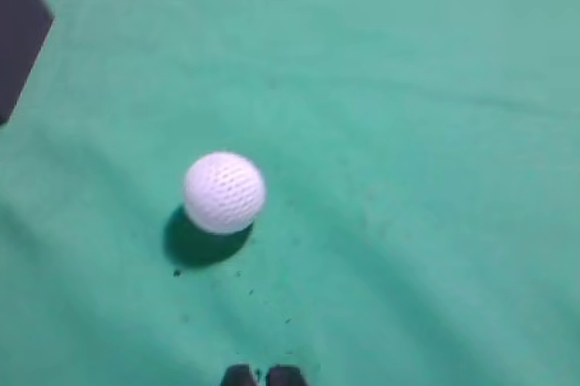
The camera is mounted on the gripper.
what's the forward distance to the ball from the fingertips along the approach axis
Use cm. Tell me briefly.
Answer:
16.9 cm forward.
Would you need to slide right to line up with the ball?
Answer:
no
